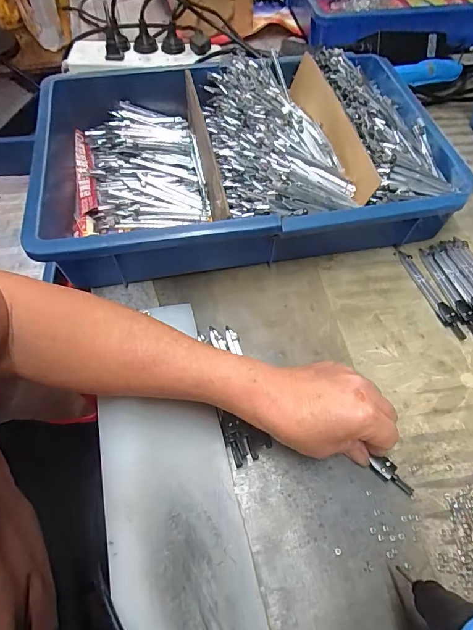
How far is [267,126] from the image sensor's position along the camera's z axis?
39.0 cm

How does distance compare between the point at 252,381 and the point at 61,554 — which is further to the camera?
the point at 61,554

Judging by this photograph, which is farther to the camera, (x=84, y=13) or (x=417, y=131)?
(x=84, y=13)

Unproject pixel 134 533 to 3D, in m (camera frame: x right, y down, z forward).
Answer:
(-0.070, 0.153, 0.273)

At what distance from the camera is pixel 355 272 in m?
0.405

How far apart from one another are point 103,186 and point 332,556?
0.429 m

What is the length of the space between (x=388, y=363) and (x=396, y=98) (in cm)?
34.1

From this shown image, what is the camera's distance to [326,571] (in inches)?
10.49

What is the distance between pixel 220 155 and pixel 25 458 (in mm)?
380

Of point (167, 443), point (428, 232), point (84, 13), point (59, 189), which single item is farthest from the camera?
point (84, 13)

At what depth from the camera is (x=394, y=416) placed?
11.02 inches

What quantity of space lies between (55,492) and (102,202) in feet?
1.006

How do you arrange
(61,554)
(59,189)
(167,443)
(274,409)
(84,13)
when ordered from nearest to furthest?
(274,409), (167,443), (61,554), (59,189), (84,13)

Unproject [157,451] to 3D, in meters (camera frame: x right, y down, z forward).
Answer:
(-0.059, 0.105, 0.297)

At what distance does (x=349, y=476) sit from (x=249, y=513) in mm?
84

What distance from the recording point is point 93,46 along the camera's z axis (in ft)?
1.930

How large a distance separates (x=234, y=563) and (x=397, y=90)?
0.532 m

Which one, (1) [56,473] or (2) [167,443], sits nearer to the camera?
(2) [167,443]

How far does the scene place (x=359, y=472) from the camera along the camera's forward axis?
30.1 centimetres

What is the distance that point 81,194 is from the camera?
453mm

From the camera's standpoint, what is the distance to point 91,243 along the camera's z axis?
0.321m

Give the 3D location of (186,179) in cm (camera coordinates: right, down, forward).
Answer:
(-5.7, -16.0, 45.4)

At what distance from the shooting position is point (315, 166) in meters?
0.377
